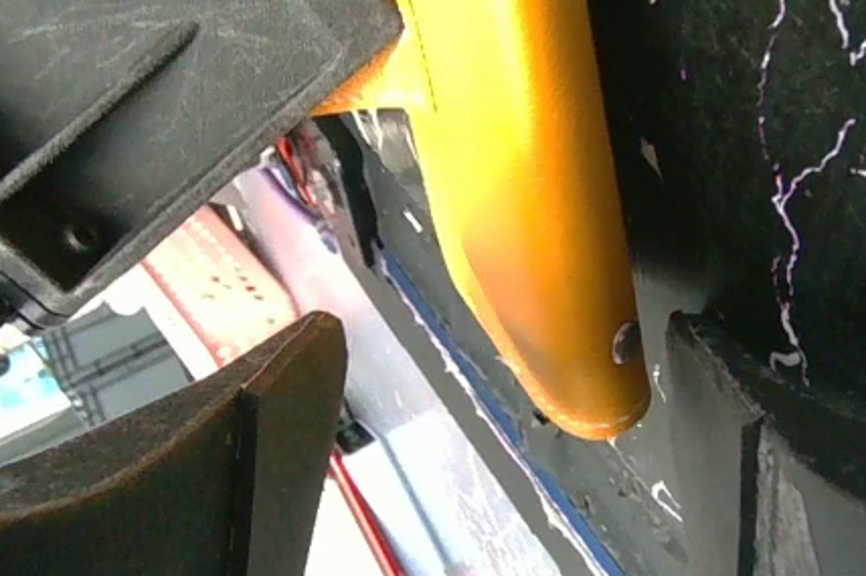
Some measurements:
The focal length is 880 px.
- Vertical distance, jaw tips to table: 2.8 cm.
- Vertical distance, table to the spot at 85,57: 6.8 cm.
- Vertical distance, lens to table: 7.0 cm.
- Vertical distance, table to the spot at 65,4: 6.7 cm.
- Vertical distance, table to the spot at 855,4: 0.0 cm.
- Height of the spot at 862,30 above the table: 0.0 cm.
